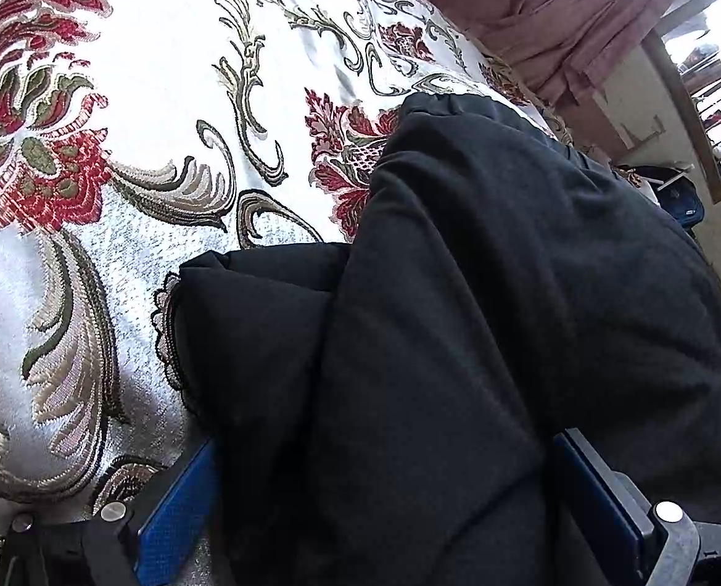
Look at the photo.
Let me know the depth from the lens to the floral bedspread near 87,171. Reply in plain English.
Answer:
Close to 0.080 m.
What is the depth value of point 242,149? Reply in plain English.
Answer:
Roughly 0.154 m from the viewpoint.
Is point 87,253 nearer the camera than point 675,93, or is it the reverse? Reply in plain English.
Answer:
Should be point 87,253.
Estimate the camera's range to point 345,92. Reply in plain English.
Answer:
The camera is 0.266 m from point 345,92.
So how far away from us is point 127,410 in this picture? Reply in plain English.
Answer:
Somewhere near 0.078 m.
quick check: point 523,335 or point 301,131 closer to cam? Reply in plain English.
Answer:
Point 523,335.
